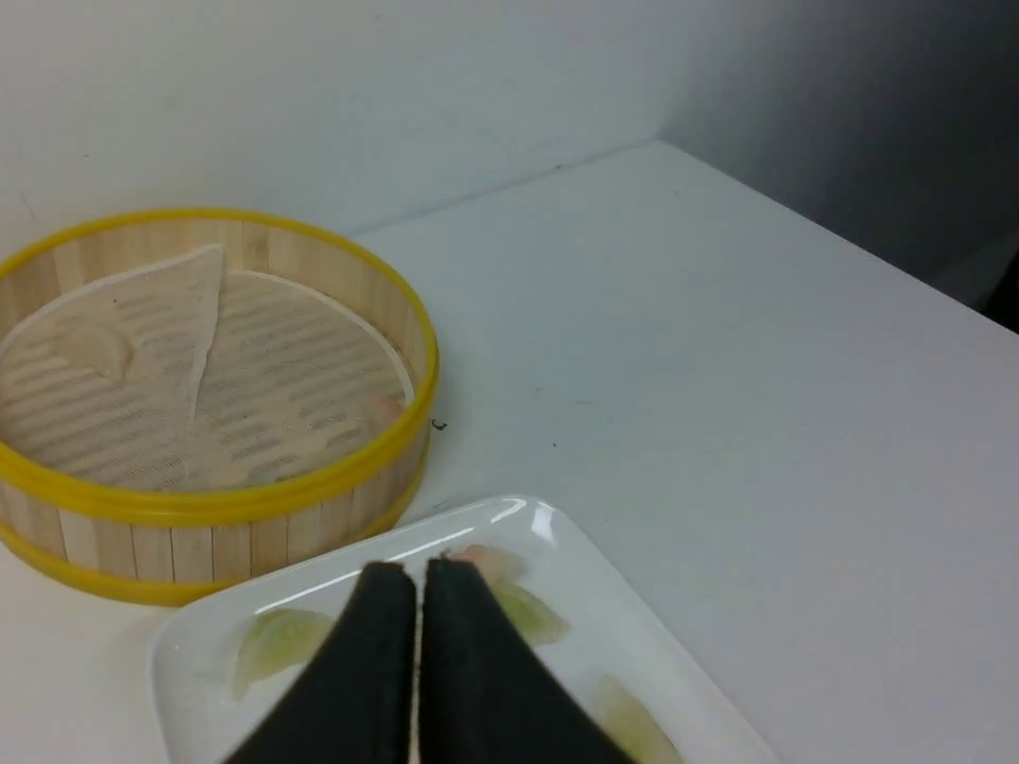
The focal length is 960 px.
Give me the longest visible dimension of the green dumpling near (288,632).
4.7 cm or so.
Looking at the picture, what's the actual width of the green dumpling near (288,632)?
Around 2.7 cm, I'd say.
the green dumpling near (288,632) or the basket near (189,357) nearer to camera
The green dumpling.
